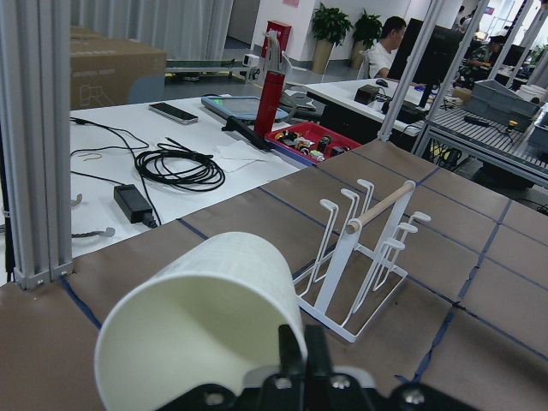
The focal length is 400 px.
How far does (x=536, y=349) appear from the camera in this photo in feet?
2.19

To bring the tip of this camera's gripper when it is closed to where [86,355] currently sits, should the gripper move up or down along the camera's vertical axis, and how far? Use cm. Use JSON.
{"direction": "down", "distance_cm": 11.6}

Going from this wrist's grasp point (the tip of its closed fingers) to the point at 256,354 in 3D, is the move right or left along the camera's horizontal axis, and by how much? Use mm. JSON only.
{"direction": "left", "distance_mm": 23}

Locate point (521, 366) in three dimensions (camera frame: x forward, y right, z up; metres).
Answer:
(0.625, 0.387, -0.251)

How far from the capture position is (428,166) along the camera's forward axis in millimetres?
1329

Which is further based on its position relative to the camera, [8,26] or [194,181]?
[194,181]

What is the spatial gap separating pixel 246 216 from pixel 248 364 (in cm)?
60.1

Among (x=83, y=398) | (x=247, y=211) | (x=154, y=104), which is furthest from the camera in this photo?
(x=154, y=104)

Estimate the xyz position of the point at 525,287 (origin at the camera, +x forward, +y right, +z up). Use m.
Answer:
(0.828, 0.521, -0.167)

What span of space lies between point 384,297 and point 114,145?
809 mm

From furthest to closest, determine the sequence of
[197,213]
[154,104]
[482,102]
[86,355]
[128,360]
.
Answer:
[482,102] → [154,104] → [197,213] → [86,355] → [128,360]

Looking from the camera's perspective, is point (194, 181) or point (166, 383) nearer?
point (166, 383)

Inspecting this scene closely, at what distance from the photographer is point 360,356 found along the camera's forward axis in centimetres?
56.2

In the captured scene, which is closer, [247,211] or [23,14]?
[23,14]

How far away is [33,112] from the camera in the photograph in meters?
0.41

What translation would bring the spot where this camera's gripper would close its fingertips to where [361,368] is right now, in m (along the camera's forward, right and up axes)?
(0.385, 0.105, -0.164)

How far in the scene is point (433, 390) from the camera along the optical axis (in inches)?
4.23

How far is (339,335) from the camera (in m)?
0.59

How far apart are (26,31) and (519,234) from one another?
1.13 metres

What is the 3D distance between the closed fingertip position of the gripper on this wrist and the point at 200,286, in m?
0.08

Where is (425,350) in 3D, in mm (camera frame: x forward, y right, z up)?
(603, 226, -218)

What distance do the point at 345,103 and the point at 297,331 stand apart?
2.06 metres

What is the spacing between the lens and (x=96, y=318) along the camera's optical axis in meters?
0.51

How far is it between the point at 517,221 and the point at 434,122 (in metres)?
0.90

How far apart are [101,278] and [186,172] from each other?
0.51 metres

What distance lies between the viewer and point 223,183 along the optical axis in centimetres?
104.5

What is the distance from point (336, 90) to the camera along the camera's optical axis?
2.29 meters
